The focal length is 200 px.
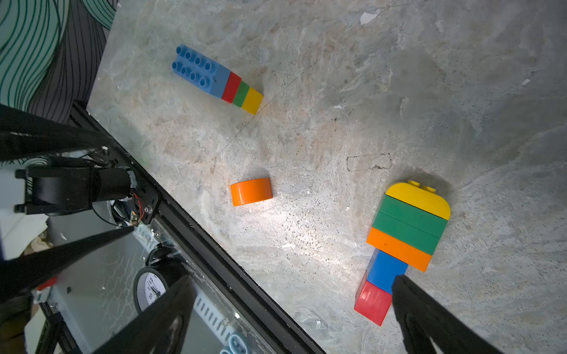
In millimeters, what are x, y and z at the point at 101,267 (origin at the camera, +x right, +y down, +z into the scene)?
(-458, 211, 486)

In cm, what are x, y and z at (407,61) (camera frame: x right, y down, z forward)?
(14.7, -13.1, 24.8)

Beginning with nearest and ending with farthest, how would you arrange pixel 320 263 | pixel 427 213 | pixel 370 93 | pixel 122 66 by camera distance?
pixel 427 213 → pixel 370 93 → pixel 320 263 → pixel 122 66

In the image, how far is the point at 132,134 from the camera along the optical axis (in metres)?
0.443

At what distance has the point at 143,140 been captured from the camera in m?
0.430

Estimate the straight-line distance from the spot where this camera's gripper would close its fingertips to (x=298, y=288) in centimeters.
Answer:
23.2

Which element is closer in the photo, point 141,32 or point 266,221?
point 266,221

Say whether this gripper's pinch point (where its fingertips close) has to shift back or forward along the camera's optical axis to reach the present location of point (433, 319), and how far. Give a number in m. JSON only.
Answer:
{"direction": "back", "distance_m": 0.025}

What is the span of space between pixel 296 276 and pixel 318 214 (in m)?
0.095

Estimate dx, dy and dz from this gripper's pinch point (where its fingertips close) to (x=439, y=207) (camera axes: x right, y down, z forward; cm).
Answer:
(15.8, -1.8, 11.4)

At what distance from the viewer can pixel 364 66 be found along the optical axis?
0.873ft

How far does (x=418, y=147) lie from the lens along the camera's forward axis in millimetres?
243

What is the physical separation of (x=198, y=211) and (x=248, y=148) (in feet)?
0.501

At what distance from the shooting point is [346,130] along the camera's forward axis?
27.4 centimetres

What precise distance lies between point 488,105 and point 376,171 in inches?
5.15

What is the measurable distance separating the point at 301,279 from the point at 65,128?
0.302 metres

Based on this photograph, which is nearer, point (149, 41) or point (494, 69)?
point (494, 69)

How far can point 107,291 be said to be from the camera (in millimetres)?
477

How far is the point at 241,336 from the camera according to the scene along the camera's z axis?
1.053ft

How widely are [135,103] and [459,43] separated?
57.4cm

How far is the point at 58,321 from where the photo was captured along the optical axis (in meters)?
0.569

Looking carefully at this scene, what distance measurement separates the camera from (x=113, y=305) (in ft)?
1.530

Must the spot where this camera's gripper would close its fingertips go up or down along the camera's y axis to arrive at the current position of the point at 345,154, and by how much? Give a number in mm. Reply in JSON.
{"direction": "up", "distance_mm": 77}

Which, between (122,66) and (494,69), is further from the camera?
(122,66)

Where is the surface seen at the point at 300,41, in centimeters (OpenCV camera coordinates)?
(1.8, -18.7, 29.9)

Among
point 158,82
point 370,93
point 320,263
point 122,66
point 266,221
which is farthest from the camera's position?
point 122,66

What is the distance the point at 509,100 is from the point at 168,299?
33.6 centimetres
